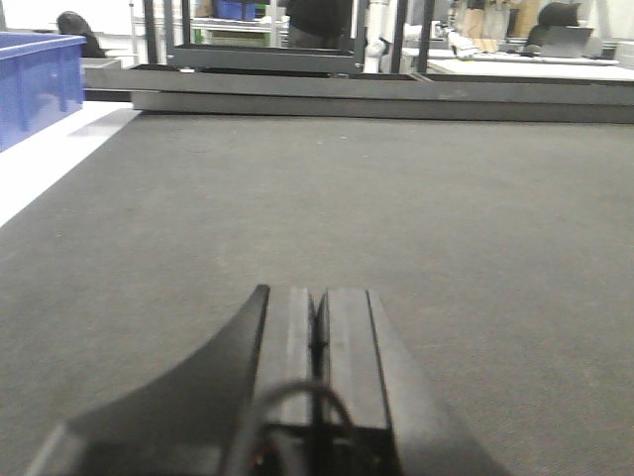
Please verify whether the lens is less than 4 cm from point (479, 456).
no
From the camera, how far is the blue bin at (34, 79)? If something is missing from the image, reply "n/a".
94.0 cm
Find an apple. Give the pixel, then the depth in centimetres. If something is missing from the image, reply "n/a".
n/a
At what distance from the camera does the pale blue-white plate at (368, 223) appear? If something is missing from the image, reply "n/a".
n/a
